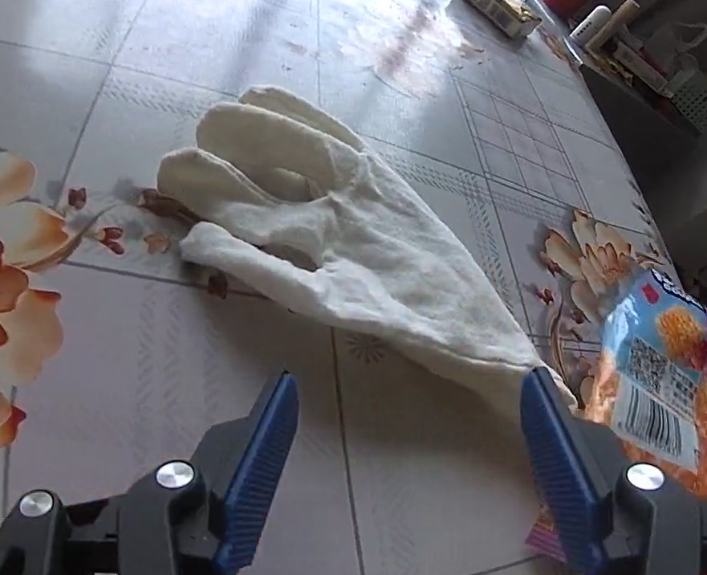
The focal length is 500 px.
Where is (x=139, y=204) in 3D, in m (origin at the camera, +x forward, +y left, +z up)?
(0.156, 0.073, 0.027)

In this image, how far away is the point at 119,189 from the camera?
15.5 centimetres

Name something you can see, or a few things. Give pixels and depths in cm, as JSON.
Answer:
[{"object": "flowered table", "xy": [2, 60], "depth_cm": 15.0}, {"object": "white glove", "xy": [338, 211], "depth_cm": 16.7}, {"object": "snack bag", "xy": [684, 389], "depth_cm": 18.5}]

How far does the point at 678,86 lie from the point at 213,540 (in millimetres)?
1314

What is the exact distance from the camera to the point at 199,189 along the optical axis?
0.159 metres

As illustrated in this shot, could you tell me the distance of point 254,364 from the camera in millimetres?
150

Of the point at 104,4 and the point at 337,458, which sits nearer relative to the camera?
the point at 337,458

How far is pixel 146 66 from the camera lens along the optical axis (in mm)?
186

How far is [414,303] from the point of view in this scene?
6.41 inches

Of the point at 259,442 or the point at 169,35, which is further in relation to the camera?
the point at 169,35

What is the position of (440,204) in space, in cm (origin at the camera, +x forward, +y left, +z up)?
(23.0, -4.1, 3.9)

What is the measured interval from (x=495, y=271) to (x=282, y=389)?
15.0 cm

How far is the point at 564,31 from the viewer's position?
854 millimetres

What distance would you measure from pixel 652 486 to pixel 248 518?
0.069 meters

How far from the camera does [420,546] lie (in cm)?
14.2

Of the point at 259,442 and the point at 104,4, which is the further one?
the point at 104,4

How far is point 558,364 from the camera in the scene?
0.706 ft

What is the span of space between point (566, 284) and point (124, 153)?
0.730 ft
